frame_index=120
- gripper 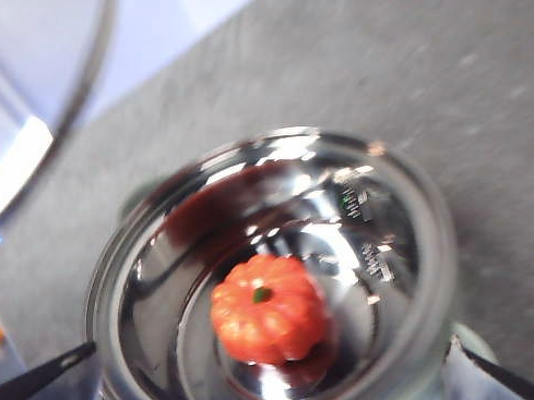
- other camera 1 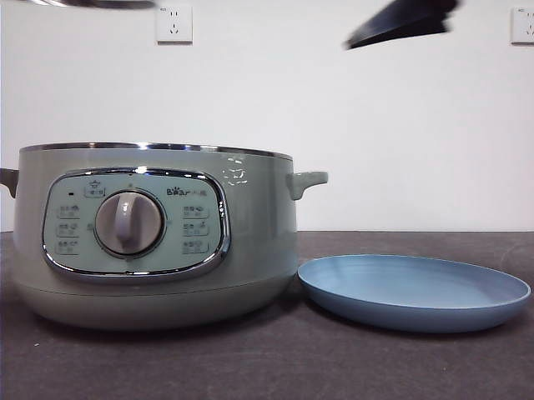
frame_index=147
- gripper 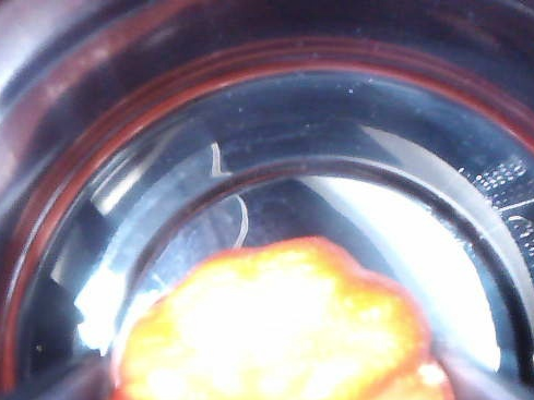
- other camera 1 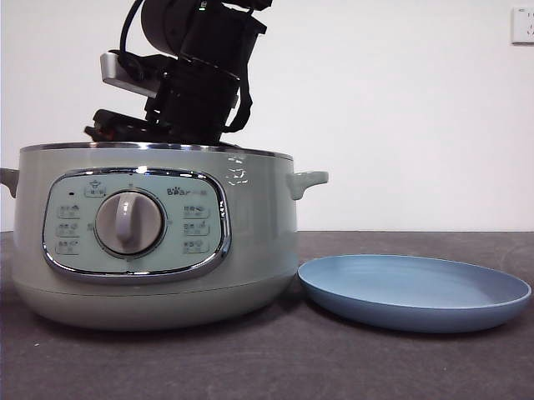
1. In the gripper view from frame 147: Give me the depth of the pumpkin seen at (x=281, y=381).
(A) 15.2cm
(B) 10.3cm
(B)
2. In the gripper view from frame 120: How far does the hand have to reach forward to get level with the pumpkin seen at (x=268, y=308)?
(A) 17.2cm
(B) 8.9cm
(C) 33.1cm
(A)
